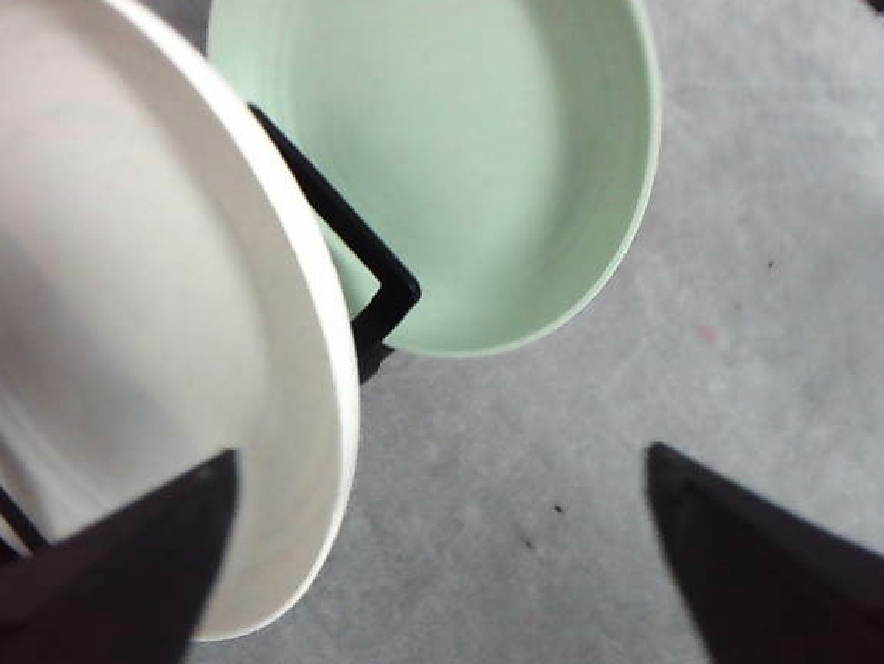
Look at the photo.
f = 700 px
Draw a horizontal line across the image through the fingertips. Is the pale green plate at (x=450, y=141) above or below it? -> Above.
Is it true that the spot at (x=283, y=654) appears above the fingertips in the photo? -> No.
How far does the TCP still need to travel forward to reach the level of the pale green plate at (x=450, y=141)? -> 19.1cm forward.
